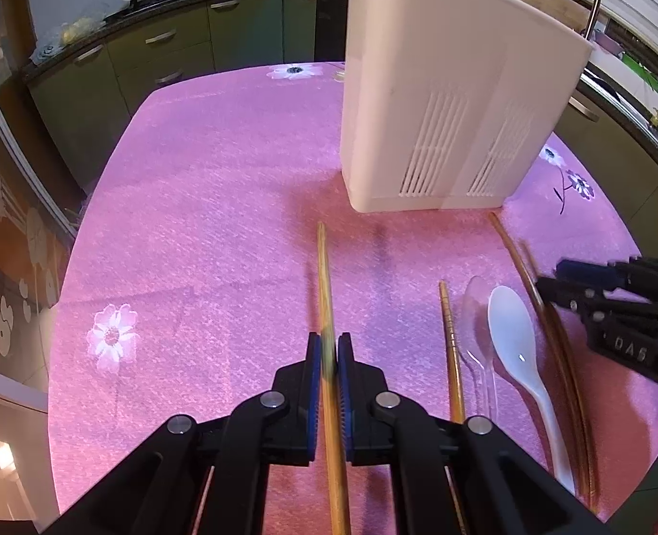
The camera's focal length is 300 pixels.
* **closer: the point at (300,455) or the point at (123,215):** the point at (300,455)
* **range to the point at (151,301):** 6.2 inches
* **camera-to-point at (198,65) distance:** 42.6 inches
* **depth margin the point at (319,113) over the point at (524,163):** 4.2 inches
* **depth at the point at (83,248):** 6.9 inches
